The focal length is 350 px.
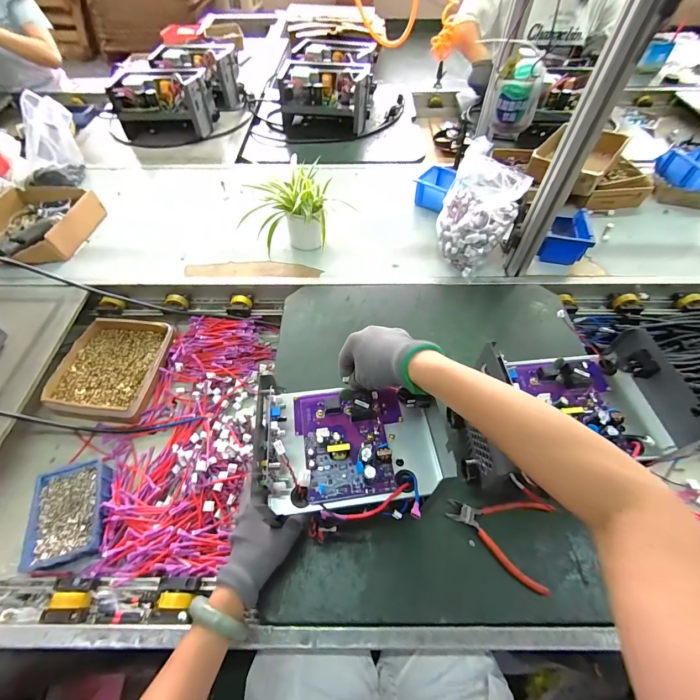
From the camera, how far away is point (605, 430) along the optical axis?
0.402 m

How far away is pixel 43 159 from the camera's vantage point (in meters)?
1.001

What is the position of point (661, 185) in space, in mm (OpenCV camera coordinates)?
(851, -450, 947)

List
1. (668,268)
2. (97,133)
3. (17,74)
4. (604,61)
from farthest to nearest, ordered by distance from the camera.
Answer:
(17,74)
(97,133)
(668,268)
(604,61)

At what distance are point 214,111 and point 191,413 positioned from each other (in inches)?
45.15

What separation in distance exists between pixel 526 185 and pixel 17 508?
3.605 ft

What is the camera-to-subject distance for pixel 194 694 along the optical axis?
0.343 meters

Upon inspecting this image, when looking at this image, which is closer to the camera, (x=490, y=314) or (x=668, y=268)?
(x=490, y=314)

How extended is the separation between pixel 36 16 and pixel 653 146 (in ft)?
7.833

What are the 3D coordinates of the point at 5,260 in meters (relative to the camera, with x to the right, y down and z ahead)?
(-0.790, -0.205, 0.795)

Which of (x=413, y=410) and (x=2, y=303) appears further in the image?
(x=2, y=303)

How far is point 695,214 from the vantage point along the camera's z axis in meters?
0.943

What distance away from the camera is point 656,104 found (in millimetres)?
1427

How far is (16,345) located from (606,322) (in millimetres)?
1229

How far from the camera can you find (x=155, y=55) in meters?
1.255

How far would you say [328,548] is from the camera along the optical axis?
1.575 ft

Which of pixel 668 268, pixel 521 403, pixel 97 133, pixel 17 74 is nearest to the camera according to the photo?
pixel 521 403

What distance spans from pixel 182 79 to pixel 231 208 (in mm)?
551

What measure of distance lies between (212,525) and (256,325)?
0.407 m

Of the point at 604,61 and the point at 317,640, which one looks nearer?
the point at 317,640

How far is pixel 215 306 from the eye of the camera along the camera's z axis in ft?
2.661

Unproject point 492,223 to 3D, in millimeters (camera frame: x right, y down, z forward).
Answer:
(301, -266, 728)

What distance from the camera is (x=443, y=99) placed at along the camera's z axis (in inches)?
57.26
